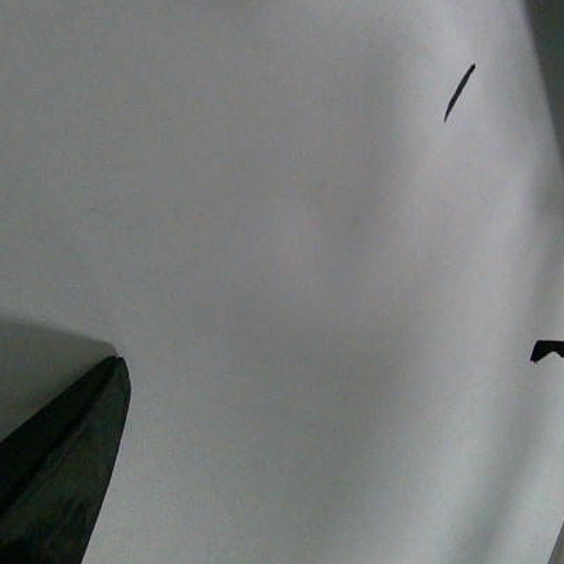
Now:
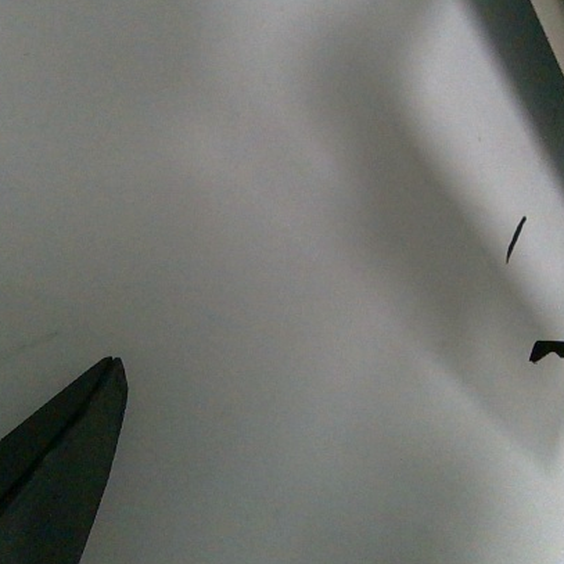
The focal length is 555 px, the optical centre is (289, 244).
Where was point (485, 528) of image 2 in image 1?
[403, 393]
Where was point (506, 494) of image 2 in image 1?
[429, 359]
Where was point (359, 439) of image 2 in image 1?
[274, 318]
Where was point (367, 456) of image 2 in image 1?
[283, 336]
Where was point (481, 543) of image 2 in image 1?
[397, 407]
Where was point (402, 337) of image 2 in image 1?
[338, 198]
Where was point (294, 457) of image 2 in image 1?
[189, 345]
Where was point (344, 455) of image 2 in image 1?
[254, 337]
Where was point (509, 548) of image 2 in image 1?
[423, 407]
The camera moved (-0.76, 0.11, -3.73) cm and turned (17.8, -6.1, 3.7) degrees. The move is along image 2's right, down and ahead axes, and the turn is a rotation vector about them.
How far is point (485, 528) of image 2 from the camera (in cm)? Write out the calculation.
Match in image 1: (403, 393)
Lens distortion: small
Corrected for the turn = (403, 393) rotated by (-17.8, 6.1, -3.7) degrees = (506, 599)
Parallax in y = 599 - 528 = 71 px
Pixels from centre = 599 - 244 = 355 px
Depth = (focal length * move down - pixels from centre * move ahead) / parallax = (555 * 0.11 - 355 * (-3.73)) / 71 = (61.05 - (-1324.15)) / 71 = 1385.2 / 71 = 19.5 cm
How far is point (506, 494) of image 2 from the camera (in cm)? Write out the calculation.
Match in image 1: (429, 359)
Lens distortion: small
Corrected for the turn = (429, 359) rotated by (-17.8, 6.1, -3.7) degrees = (531, 553)
Parallax in y = 553 - 494 = 59 px
Pixels from centre = 553 - 244 = 309 px
Depth = (focal length * move down - pixels from centre * move ahead) / parallax = (555 * 0.11 - 309 * (-3.73)) / 59 = (61.05 - (-1152.57)) / 59 = 1213.62 / 59 = 20.6 cm
